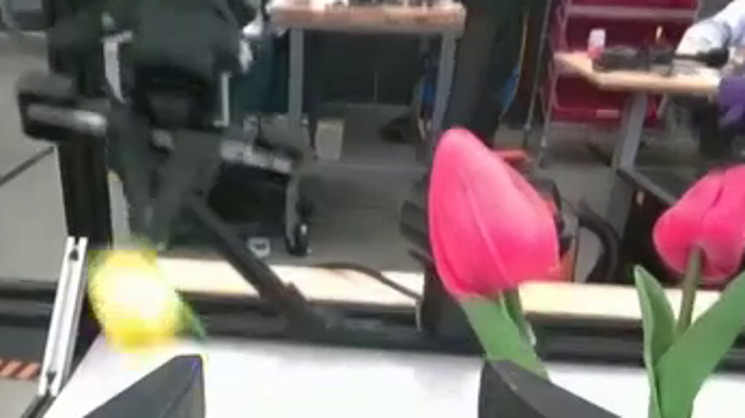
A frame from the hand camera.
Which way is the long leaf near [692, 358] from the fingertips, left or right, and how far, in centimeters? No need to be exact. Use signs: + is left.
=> -14
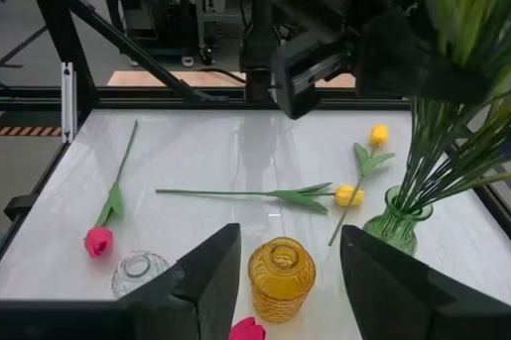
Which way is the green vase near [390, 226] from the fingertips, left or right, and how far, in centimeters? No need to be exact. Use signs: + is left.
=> -12
